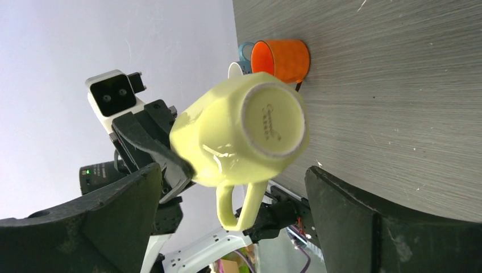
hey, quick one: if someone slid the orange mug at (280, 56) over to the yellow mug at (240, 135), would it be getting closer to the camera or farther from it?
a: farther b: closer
b

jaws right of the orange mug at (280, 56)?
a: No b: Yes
a

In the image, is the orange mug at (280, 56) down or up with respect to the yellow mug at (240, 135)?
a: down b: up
b

